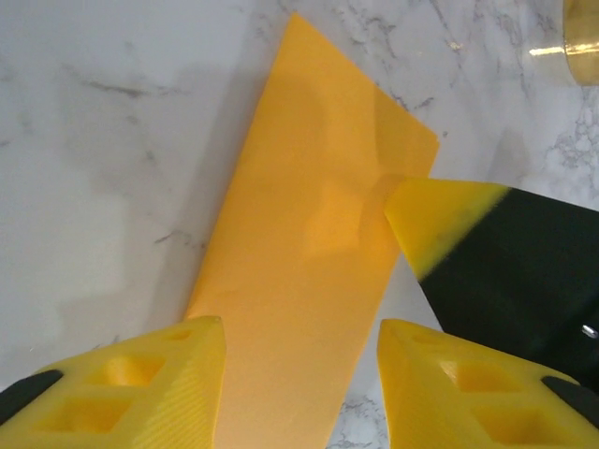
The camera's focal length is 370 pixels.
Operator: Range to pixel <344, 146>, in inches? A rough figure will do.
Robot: 5 in from the camera.
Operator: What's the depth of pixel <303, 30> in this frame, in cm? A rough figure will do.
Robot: 11 cm or so.
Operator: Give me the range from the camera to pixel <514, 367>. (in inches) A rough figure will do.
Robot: Looks like 3 in.
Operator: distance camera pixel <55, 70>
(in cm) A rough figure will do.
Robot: Depth: 8 cm.
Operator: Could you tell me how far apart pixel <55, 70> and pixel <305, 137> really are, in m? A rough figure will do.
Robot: The distance is about 0.07 m.
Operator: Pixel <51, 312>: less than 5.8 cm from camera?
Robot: no
